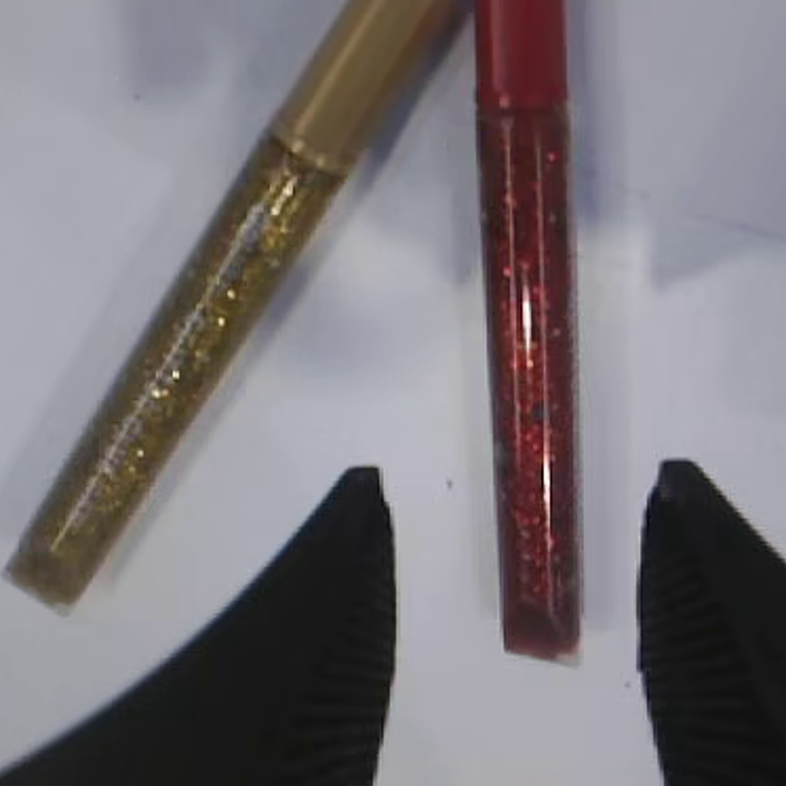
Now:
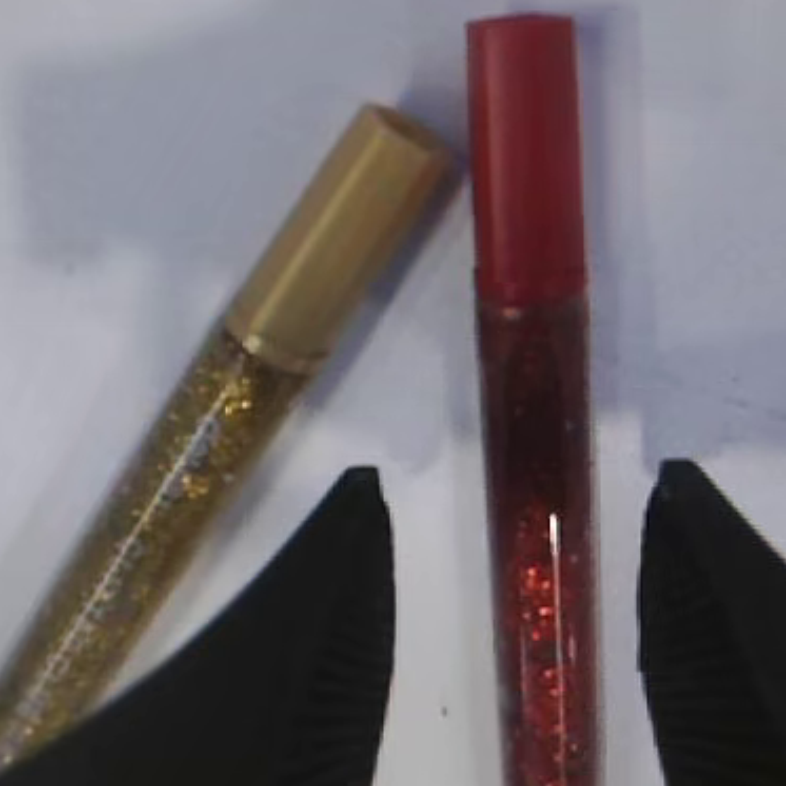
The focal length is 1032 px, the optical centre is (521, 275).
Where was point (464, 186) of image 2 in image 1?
[469, 14]
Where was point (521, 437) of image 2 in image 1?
[514, 229]
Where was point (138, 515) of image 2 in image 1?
[200, 294]
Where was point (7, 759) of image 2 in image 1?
[90, 502]
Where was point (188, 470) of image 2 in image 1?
[242, 255]
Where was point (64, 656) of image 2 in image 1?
[137, 419]
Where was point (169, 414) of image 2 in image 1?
[225, 209]
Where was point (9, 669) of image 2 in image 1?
[92, 427]
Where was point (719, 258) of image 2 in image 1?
[682, 83]
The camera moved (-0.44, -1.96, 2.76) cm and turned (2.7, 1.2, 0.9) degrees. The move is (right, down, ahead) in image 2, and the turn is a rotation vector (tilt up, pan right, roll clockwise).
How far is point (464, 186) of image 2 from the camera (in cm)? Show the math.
In image 1: (469, 14)
Lens distortion: small
Corrected for the turn = (469, 14) rotated by (-2.7, -1.2, -0.9) degrees = (444, 66)
Disparity in y = 66 - 186 = -120 px
Pixels from centre = 66 - 275 = -209 px
Depth = (focal length * move down - pixels from centre * move ahead) / disparity = (1032 * (-1.96) - (-209) * 2.76) / (-120) = (-2022.72 - (-576.84)) / (-120) = -1445.88 / (-120) = 12.0 cm
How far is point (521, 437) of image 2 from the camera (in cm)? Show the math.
In image 1: (514, 229)
Lens distortion: small
Corrected for the turn = (514, 229) rotated by (-2.7, -1.2, -0.9) degrees = (492, 278)
Disparity in y = 278 - 437 = -159 px
Pixels from centre = 278 - 275 = 3 px
Depth = (focal length * move down - pixels from centre * move ahead) / disparity = (1032 * (-1.96) - 3 * 2.76) / (-159) = (-2022.72 - 8.28) / (-159) = -2031 / (-159) = 12.8 cm
